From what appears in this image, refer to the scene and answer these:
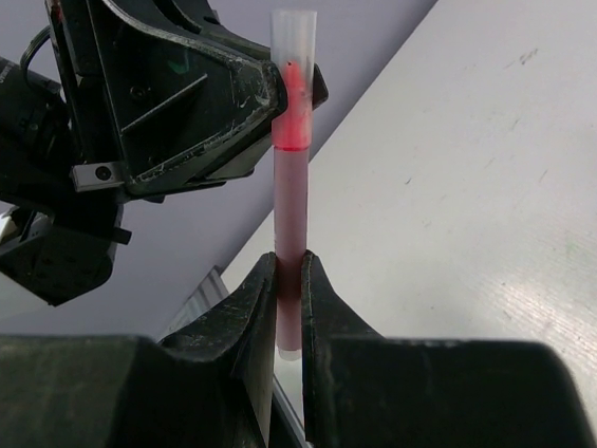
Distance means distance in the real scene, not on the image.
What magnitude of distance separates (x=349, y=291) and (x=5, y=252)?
1.223 feet

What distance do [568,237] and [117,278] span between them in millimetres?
643

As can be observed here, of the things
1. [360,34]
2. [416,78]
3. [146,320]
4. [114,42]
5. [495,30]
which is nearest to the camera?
[114,42]

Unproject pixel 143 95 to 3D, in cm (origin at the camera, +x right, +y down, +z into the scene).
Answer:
(-6.4, -5.3, 16.9)

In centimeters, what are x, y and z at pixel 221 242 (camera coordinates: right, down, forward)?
(-13.9, 3.3, 75.2)

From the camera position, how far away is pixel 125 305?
0.724m

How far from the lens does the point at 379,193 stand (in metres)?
0.576

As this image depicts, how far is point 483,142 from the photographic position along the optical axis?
49.8 centimetres

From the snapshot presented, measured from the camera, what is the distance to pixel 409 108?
2.032 ft

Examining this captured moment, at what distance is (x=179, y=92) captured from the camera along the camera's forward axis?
0.519ft

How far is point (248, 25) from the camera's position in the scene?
619 mm

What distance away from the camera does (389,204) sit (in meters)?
0.554

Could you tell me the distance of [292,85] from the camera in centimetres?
11.8

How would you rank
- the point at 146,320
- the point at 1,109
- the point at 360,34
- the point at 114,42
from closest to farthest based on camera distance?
the point at 114,42 → the point at 1,109 → the point at 360,34 → the point at 146,320

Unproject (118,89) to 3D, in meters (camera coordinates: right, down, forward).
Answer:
(-0.072, -0.054, 0.165)

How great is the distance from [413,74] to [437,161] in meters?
0.198

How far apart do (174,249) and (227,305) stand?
652 millimetres

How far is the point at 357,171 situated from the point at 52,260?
451 millimetres

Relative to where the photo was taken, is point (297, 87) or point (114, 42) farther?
point (114, 42)

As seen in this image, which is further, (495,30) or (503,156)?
(495,30)

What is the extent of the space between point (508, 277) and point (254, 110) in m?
0.365

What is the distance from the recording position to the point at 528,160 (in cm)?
44.6

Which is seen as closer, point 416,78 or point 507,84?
point 507,84
